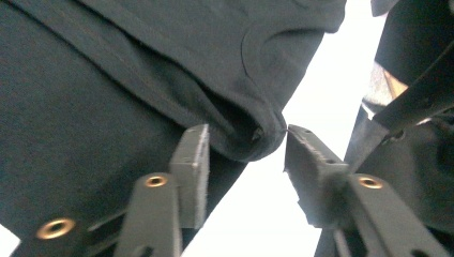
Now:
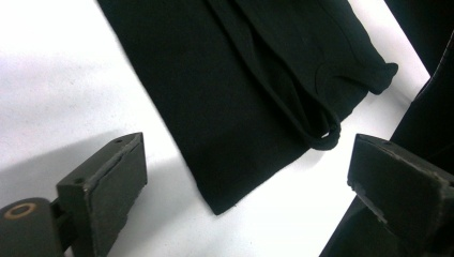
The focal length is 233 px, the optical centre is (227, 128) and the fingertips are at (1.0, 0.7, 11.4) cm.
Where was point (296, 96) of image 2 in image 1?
[206, 101]
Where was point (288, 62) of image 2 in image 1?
[183, 59]
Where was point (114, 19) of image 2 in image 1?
out of view
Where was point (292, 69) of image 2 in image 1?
[191, 65]
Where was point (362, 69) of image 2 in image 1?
[305, 12]
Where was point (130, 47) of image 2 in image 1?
out of view
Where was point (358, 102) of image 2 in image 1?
[313, 53]
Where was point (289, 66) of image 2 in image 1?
[186, 64]
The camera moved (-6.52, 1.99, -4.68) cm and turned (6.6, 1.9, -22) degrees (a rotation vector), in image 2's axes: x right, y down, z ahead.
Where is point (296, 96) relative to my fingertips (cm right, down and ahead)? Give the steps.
Match in image 1: (206, 101)
Lens distortion: small
With the camera's turn undone = (206, 101) rotated by (-6.6, -1.9, 22) degrees = (205, 120)
Disparity in x = 205 - 296 = -91 px
Pixels from centre = 205 - 227 = -22 px
Depth = (focal length · move right - pixels from centre · move ahead) / disparity = (233 · (-6.52) - (-22) · (-4.68)) / (-91) = (-1519.16 - 102.96) / (-91) = -1622.12 / (-91) = 17.8 cm
Right of the camera = (x - centre x) · depth / focal length = (296 - 227) · 17.8 / 233 = 5.3 cm
Down from the camera = (y - centre y) · depth / focal length = (96 - 128) · 17.8 / 233 = -2.4 cm
From the fingertips = (right, down, depth) - fingertips = (5.3, -2.4, 17.8) - (1.0, 0.7, 11.4) = (4.3, -3.1, 6.4) cm
Is that point where the fingertips would close? no
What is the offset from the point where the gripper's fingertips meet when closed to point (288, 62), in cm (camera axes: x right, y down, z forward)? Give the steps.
Match in image 1: (183, 59)
Lens distortion: small
With the camera's turn undone = (183, 59) rotated by (-6.6, -1.9, 22) degrees = (200, 74)
Disparity in x = 200 - 288 = -88 px
Pixels from centre = 200 - 227 = -27 px
Depth = (focal length · move right - pixels from centre · move ahead) / disparity = (233 · (-6.52) - (-27) · (-4.68)) / (-88) = (-1519.16 - 126.36) / (-88) = -1645.52 / (-88) = 18.7 cm
Right of the camera = (x - centre x) · depth / focal length = (288 - 227) · 18.7 / 233 = 4.9 cm
Down from the camera = (y - centre y) · depth / focal length = (62 - 128) · 18.7 / 233 = -5.3 cm
From the fingertips = (right, down, depth) - fingertips = (4.9, -5.3, 18.7) - (1.0, 0.7, 11.4) = (3.9, -6.0, 7.3) cm
Is that point where the fingertips would close? no
